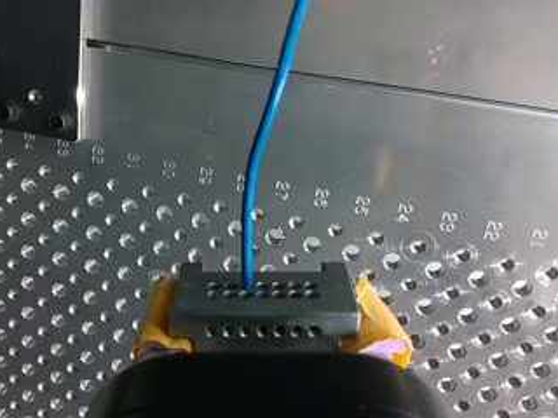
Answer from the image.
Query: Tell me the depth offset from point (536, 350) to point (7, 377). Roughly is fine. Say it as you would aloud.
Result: three inches
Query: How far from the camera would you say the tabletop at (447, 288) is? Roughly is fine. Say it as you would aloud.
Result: ten inches
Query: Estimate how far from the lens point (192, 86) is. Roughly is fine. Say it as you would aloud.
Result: ten inches
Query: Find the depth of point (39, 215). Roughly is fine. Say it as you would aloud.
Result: eleven inches
